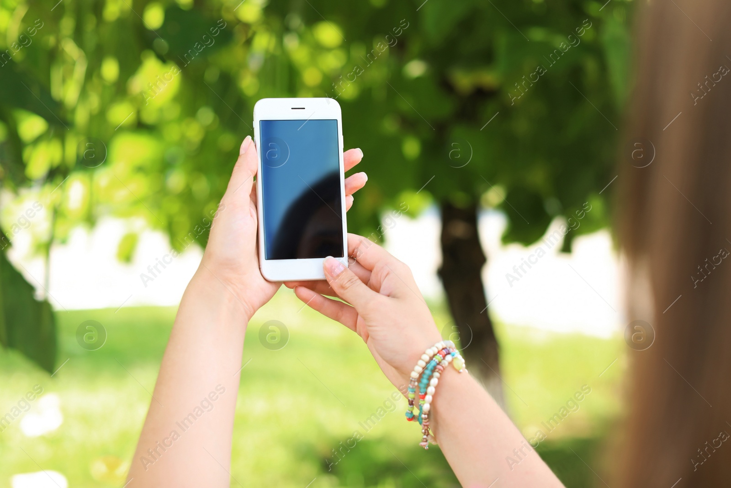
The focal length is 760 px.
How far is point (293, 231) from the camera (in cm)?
60.1
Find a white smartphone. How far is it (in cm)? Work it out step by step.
Pixel: (299, 186)
Edges: (299, 98), (300, 279)
Size in the image = √((300 - 299)² + (279 - 98)²) = 181 px
True size ≈ 14.4 cm
Distance = focal length · true size / size in the image = 760 · 14.4 / 181 = 60.5 cm
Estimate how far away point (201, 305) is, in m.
0.55
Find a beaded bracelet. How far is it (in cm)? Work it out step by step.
Pixel: (431, 383)
Edges: (419, 444), (443, 341)
Size in the image = √((443 - 419)² + (444 - 341)²) = 106 px
True size ≈ 6.9 cm
Distance = focal length · true size / size in the image = 760 · 6.9 / 106 = 49.5 cm
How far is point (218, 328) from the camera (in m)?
0.54
